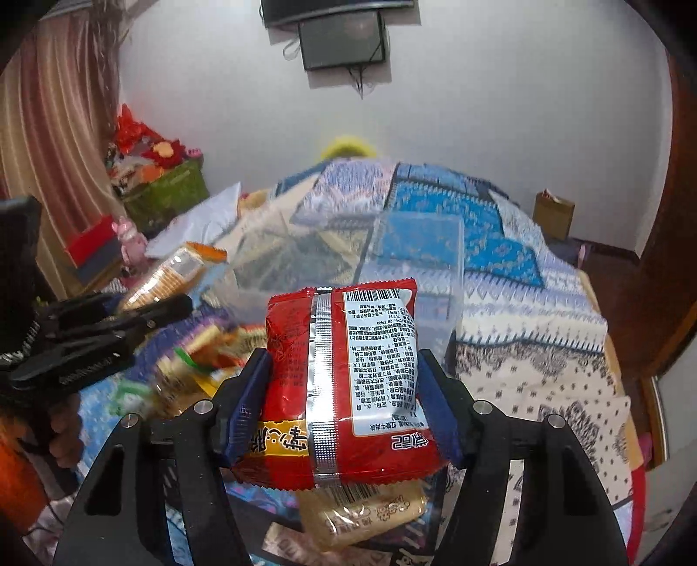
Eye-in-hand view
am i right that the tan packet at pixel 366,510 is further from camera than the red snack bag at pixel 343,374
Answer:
yes
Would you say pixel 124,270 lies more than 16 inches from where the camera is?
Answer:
yes
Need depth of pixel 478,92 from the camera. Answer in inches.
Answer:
~35.1 inches
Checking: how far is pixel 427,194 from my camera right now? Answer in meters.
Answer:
~0.487 meters
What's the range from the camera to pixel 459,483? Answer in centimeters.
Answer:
~14.3 centimeters
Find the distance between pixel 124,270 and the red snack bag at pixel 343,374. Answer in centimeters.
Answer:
~115.6 centimeters
